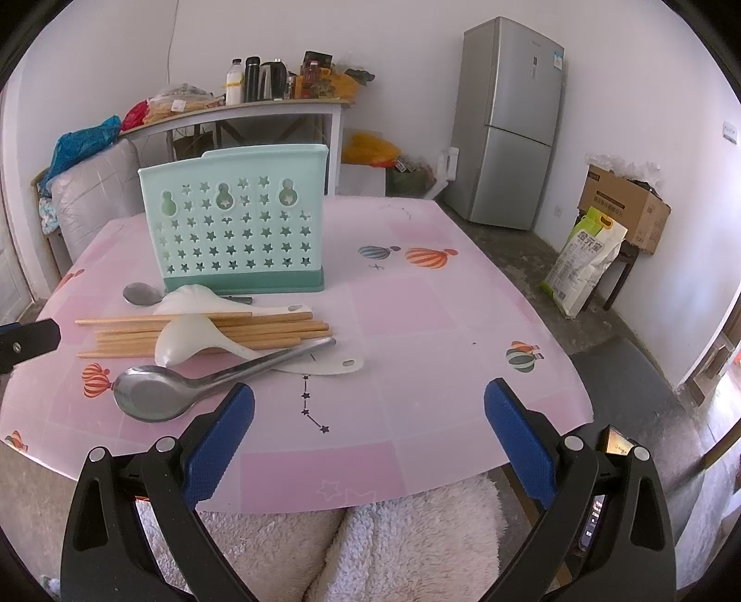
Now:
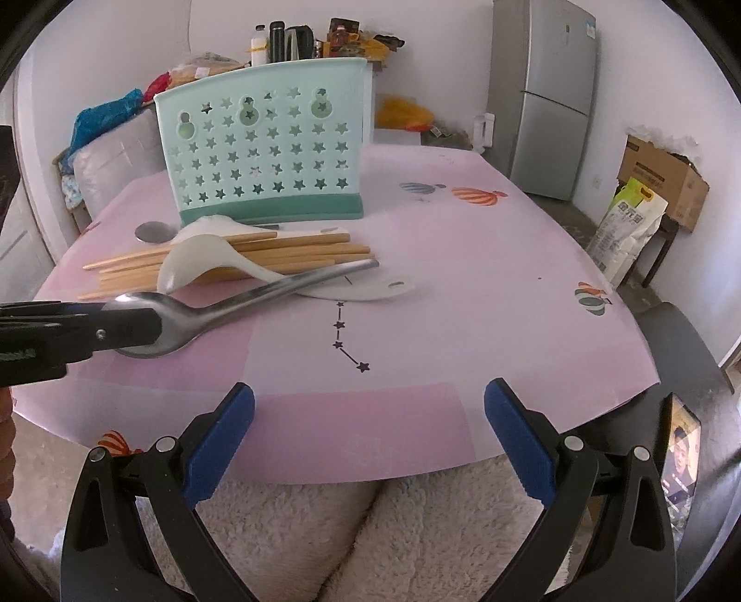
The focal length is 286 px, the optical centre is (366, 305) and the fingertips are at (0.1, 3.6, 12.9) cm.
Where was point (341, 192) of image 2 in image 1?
[304, 269]
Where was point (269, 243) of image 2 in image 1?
[245, 320]
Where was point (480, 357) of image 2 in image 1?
[416, 420]
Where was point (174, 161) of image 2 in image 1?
[158, 235]
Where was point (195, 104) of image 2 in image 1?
[176, 185]
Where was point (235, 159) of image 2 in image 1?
[212, 238]
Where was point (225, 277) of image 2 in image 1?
[211, 352]
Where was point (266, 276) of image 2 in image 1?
[246, 354]
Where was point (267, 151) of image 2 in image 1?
[241, 233]
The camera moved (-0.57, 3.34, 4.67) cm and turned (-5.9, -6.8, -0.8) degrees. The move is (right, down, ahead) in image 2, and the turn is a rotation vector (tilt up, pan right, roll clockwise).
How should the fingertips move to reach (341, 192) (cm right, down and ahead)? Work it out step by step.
In image 1: (304, 269)
Lens distortion: too large to triangulate
Estimated depth ≈ 23.8 cm
Right of the camera ≈ -2.3 cm
Down from the camera ≈ -10.0 cm
Offset = (right, down, depth) - fingertips = (-2.3, -10.0, 23.8) - (0.1, 3.6, 12.9) = (-2.4, -13.6, 10.9) cm
Is that point where the fingertips would close? no
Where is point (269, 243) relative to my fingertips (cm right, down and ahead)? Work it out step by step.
In image 1: (245, 320)
Lens distortion: too large to triangulate
Estimated depth ≈ 19.9 cm
Right of the camera ≈ -7.2 cm
Down from the camera ≈ -4.6 cm
Offset = (right, down, depth) - fingertips = (-7.2, -4.6, 19.9) - (0.1, 3.6, 12.9) = (-7.3, -8.2, 7.0) cm
Is that point where the fingertips would close? no
